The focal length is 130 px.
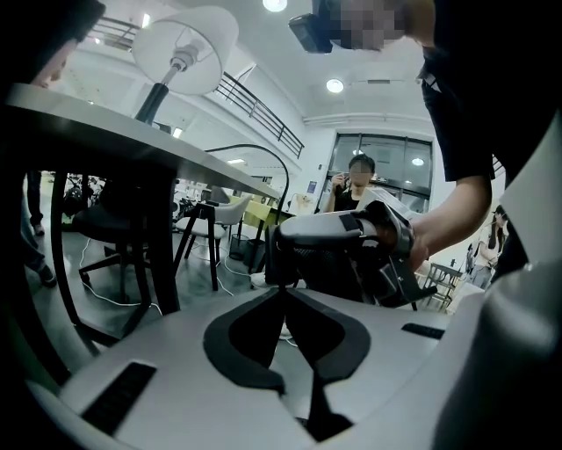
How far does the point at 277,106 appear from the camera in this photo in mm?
3542

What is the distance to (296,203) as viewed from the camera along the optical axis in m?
4.68

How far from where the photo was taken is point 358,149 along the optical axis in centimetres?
393.3

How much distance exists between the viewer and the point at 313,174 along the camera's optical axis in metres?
4.63

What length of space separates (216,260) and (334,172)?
4.67 m

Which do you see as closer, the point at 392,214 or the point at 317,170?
the point at 392,214

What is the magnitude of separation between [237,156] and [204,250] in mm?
4180

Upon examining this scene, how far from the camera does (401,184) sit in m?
3.09

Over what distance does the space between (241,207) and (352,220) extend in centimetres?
94.2

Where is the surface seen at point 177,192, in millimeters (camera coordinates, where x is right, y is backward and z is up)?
(-2446, -2686, 788)

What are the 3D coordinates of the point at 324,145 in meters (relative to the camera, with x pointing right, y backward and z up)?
(1.668, -4.420, 2.981)

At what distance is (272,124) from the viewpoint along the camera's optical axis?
11.961 feet

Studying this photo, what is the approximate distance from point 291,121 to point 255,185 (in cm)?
542.8

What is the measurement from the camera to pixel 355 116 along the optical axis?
3398 millimetres

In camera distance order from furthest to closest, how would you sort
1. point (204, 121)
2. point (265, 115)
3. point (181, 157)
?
1. point (265, 115)
2. point (204, 121)
3. point (181, 157)

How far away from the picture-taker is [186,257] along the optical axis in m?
1.16

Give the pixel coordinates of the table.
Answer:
(132,141)

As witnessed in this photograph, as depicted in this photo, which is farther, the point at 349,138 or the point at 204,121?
the point at 349,138
